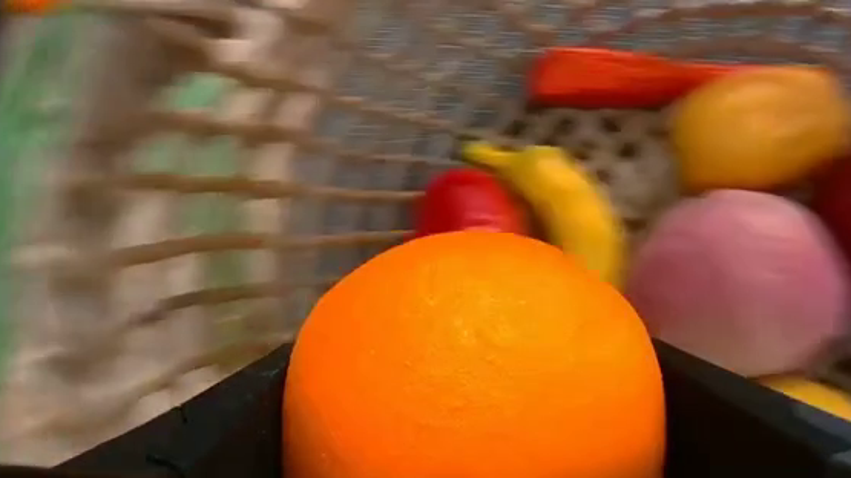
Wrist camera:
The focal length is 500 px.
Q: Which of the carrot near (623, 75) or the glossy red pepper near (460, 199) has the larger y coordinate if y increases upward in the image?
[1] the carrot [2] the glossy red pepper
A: [1]
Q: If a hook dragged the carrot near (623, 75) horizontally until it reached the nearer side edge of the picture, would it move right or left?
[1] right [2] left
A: [1]
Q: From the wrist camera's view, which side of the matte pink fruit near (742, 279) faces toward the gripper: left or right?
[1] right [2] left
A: [2]
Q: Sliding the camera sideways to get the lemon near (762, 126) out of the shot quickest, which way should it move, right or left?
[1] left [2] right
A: [1]
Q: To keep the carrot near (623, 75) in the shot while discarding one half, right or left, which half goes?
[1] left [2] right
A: [1]
